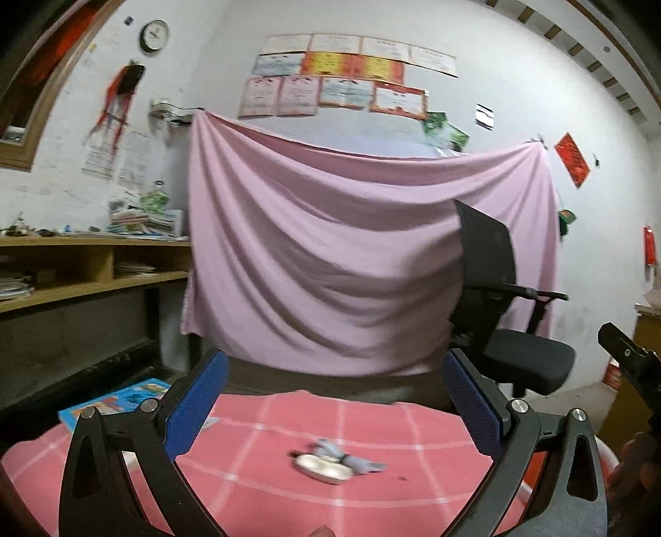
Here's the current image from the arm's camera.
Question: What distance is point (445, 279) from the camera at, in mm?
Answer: 998 mm.

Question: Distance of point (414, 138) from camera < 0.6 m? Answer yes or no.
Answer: No.

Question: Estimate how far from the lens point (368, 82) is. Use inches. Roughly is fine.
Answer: 39 in.

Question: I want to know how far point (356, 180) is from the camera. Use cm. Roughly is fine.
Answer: 99 cm.

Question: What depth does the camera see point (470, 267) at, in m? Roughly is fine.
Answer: 0.73 m.

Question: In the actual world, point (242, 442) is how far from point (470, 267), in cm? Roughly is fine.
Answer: 77 cm.

